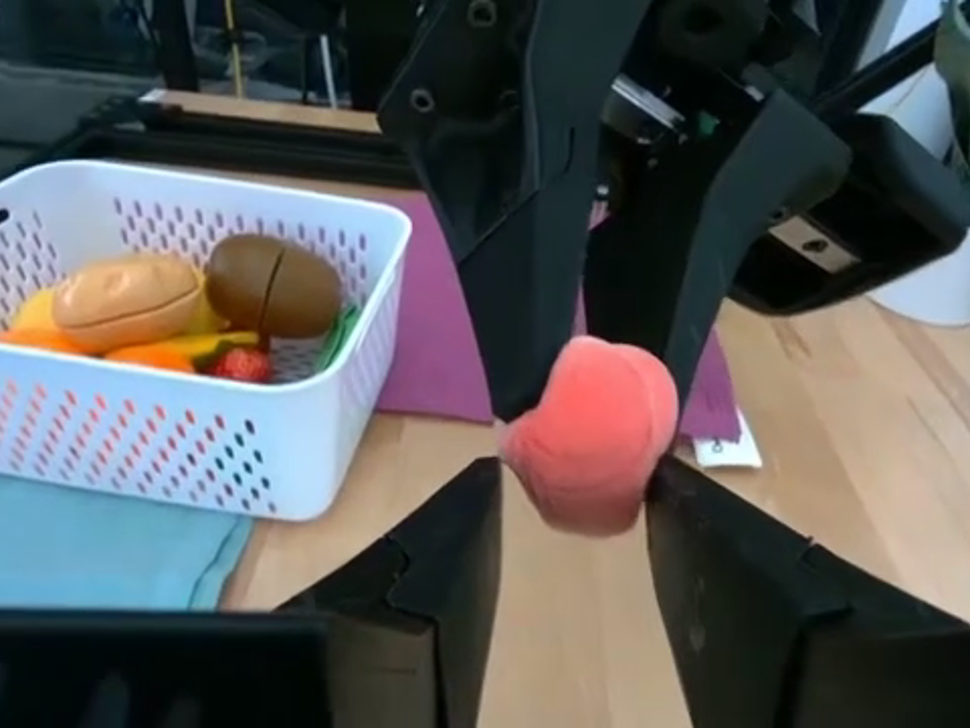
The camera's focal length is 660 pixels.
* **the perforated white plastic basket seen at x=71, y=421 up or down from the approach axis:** down
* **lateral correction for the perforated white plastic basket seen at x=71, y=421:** left
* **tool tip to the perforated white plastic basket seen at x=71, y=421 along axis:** 4.8 inches
